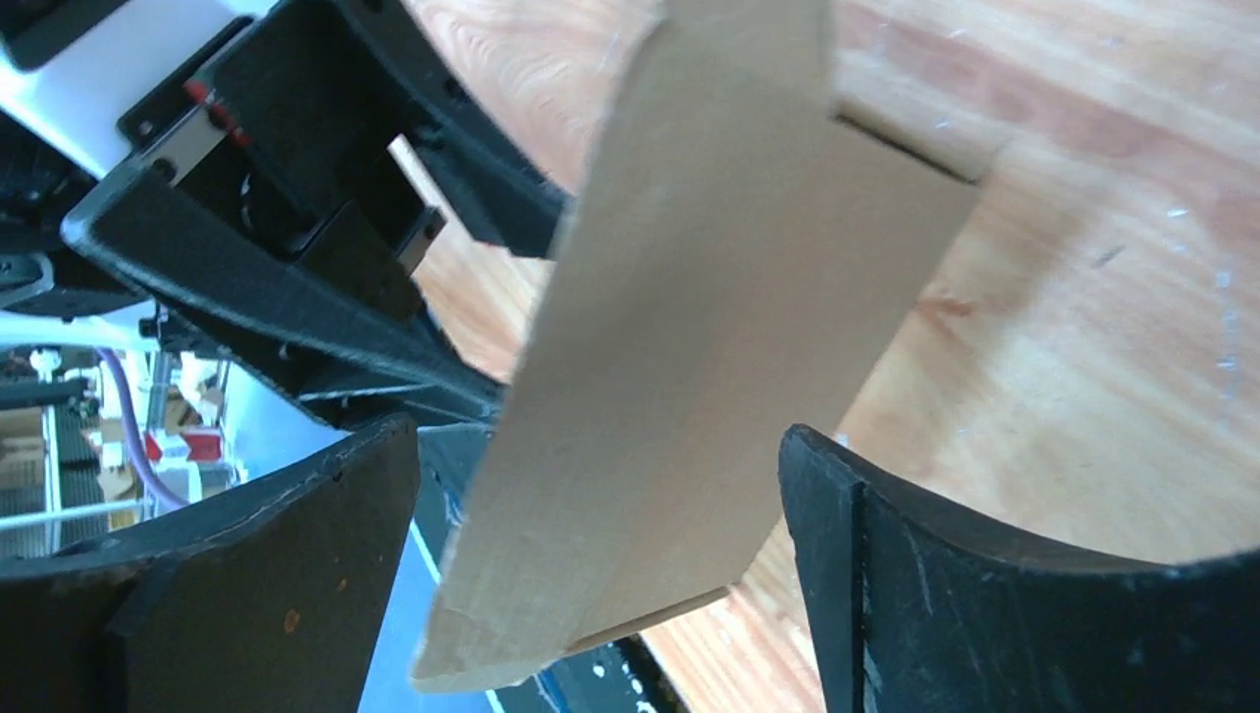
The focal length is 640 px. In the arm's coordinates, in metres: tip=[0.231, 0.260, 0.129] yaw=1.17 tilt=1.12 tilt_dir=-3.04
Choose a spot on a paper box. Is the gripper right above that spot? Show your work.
Paper box: pixel (706, 352)
Spot straight below the gripper: (629, 427)
Offset right in the picture ≈ 0.011 m
Offset up in the picture ≈ 0.019 m
Picture right, in the arm's axes = (cos(yaw), sin(yaw)) = (cos(1.17), sin(1.17)) = (0.390, 0.921)
Picture up, in the arm's axes = (-sin(yaw), cos(yaw)) = (-0.921, 0.390)
Move = offset right × picture right + offset up × picture up = 0.011 × (0.390, 0.921) + 0.019 × (-0.921, 0.390) = (-0.013, 0.018) m
New position = tip + move = (0.231, 0.260) + (-0.013, 0.018) = (0.218, 0.278) m
Length of the move = √((-0.013)² + 0.018²) = 0.022 m
Lined up (within 0.02 m)? 0.022 ≥ 0.02, so no
